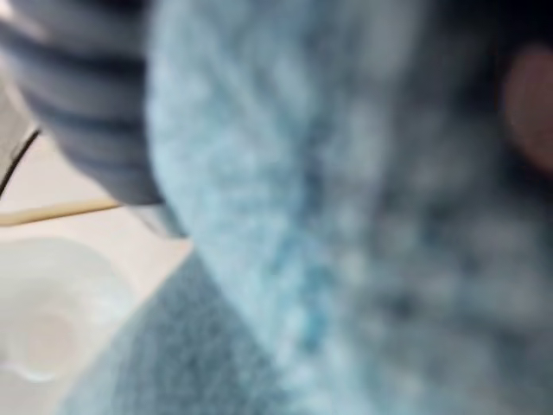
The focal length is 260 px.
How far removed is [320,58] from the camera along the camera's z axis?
0.142 ft

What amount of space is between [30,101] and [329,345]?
0.243 ft

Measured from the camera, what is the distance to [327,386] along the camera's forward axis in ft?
0.17

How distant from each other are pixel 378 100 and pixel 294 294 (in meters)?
0.04

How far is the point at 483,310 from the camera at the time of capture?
1.29 inches

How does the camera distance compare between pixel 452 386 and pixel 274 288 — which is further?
pixel 274 288

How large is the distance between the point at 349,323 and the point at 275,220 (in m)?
0.02

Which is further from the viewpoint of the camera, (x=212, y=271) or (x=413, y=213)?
(x=212, y=271)

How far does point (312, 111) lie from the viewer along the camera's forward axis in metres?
0.05

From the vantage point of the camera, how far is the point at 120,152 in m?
0.06

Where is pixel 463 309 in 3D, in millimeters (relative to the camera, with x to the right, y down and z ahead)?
(25, 12, 34)

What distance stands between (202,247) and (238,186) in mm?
18

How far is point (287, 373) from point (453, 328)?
0.04m

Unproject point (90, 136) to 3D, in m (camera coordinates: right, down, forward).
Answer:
(-0.037, -0.017, 0.052)

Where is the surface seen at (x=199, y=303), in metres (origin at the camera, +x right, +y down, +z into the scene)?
(-0.017, 0.020, 0.060)

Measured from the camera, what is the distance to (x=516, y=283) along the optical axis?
0.102 feet

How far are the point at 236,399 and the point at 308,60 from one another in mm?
65

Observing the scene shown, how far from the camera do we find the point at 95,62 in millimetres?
45

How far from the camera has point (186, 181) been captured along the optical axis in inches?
2.37

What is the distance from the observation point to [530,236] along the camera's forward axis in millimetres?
30
